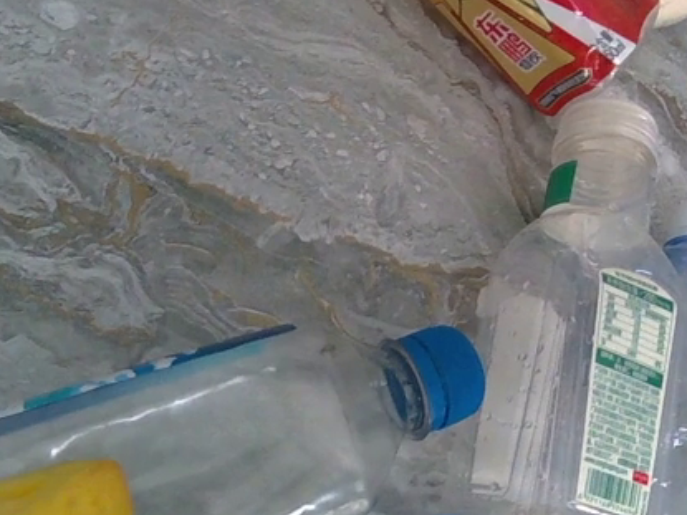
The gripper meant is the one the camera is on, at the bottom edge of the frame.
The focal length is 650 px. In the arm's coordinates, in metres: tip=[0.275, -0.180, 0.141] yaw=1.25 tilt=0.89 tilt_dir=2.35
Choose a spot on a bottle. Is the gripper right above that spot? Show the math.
Bottle: at (255, 442)
Going straight down, the gripper lands at: (296, 479)
Offset right in the image ~ -0.011 m
Offset up in the image ~ 0.009 m
Image right, in the arm's axes = (cos(yaw), sin(yaw)) = (cos(1.25), sin(1.25)) = (0.315, 0.949)
Image up, in the arm's axes = (-sin(yaw), cos(yaw)) = (-0.949, 0.315)
Move = offset right * image right + offset up * image up = -0.011 * (0.315, 0.949) + 0.009 * (-0.949, 0.315) = (-0.012, -0.008) m
New position = tip + move = (0.275, -0.180) + (-0.012, -0.008) = (0.263, -0.188) m
Distance to move = sqrt((-0.012)**2 + (-0.008)**2) = 0.014 m
Lined up (within 0.02 m)? 0.014 < 0.02, so yes
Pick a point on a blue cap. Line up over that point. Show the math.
Blue cap: at (446, 363)
Going straight down, the gripper lands at: (296, 479)
Offset right in the image ~ 0.042 m
Offset up in the image ~ 0.032 m
Image right, in the arm's axes = (cos(yaw), sin(yaw)) = (cos(1.25), sin(1.25)) = (0.315, 0.949)
Image up, in the arm's axes = (-sin(yaw), cos(yaw)) = (-0.949, 0.315)
Move = offset right * image right + offset up * image up = 0.042 * (0.315, 0.949) + 0.032 * (-0.949, 0.315) = (-0.017, 0.050) m
New position = tip + move = (0.275, -0.180) + (-0.017, 0.050) = (0.258, -0.130) m
Distance to move = sqrt((-0.017)**2 + 0.050**2) = 0.053 m
Lined up to begin with (within 0.02 m)? 0.053 >= 0.02, so no
